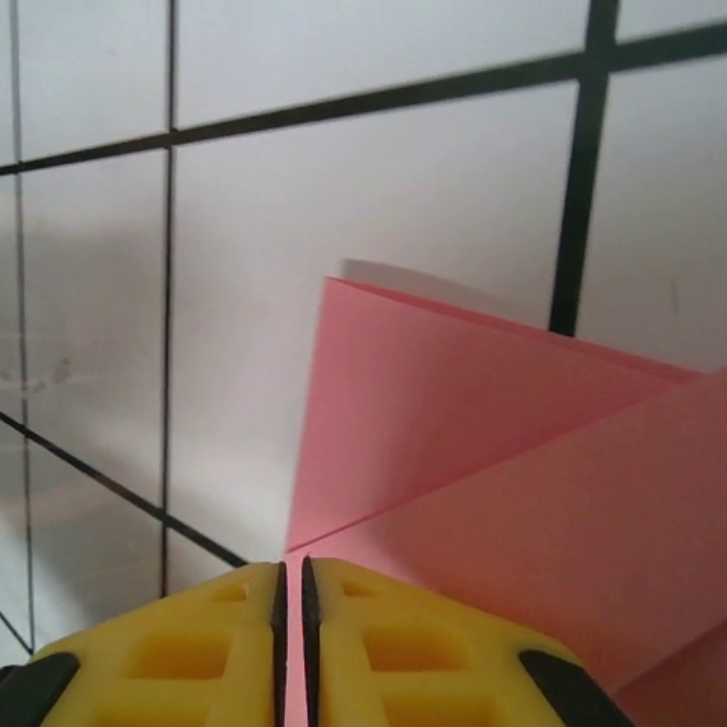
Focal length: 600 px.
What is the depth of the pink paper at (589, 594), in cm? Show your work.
Actual span ≈ 3.1 cm
Endpoints: (528, 452), (627, 683)
Apparent span = √((627 - 528)² + (683 - 452)²) = 251 px
Depth = focal length · actual span / apparent span = 600 · 3.1 / 251 = 7.4 cm
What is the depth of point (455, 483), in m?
0.092
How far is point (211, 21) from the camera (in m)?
0.133
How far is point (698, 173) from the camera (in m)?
0.071
